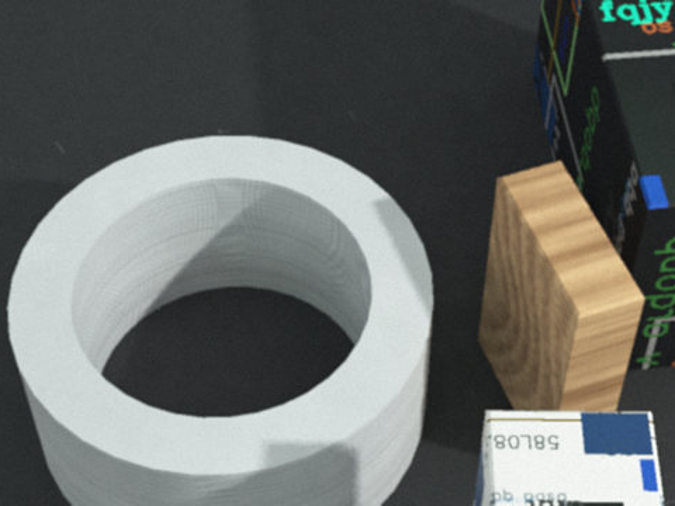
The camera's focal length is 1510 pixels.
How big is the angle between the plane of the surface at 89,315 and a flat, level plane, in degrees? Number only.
90
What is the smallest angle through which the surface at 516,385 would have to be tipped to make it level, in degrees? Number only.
90
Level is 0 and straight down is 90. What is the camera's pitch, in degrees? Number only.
51
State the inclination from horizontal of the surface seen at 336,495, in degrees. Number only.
90
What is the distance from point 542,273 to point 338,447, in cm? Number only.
6.4
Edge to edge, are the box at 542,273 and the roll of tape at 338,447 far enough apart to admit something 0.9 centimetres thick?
yes
